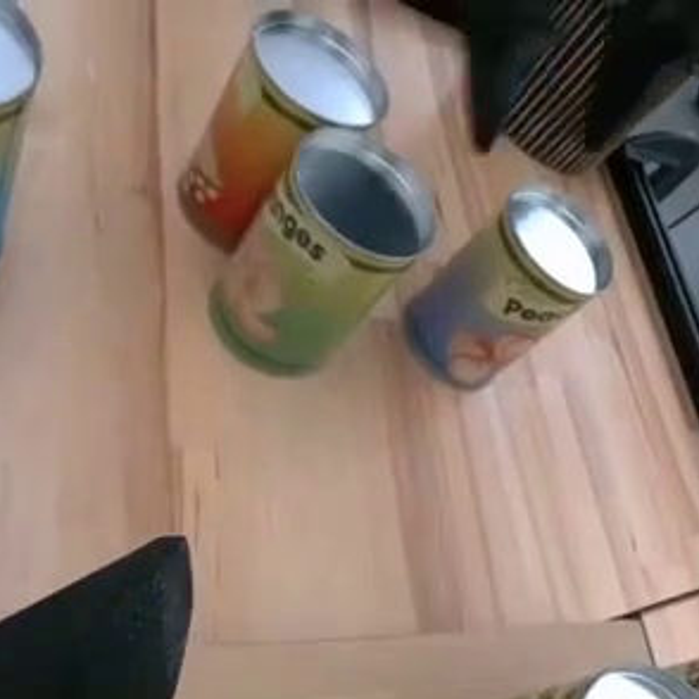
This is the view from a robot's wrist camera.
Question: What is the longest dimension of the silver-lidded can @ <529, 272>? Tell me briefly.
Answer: Roughly 11.5 cm.

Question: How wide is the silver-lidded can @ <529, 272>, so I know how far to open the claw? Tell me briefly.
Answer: Looks like 6.0 cm.

